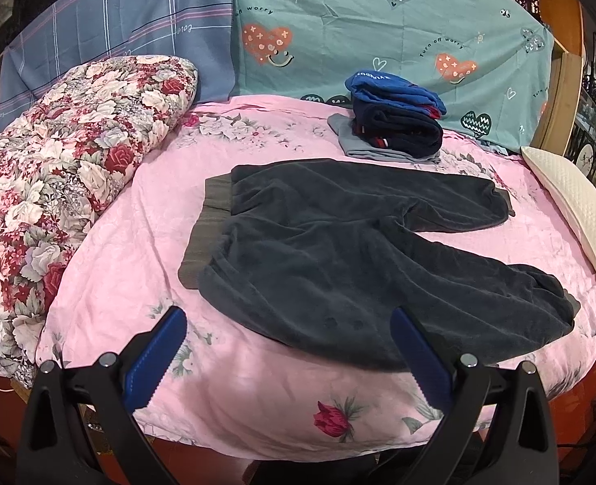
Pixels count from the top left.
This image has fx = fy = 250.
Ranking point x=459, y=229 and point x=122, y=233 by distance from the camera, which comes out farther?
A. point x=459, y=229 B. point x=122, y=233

A

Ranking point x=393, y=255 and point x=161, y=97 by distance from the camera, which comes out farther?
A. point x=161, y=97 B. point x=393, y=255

A

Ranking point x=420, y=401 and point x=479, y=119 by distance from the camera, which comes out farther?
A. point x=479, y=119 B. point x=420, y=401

A

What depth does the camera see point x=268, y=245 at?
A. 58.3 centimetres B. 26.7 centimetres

B

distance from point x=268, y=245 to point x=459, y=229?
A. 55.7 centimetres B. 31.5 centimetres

B

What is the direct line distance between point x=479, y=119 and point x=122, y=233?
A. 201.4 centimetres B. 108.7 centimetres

B

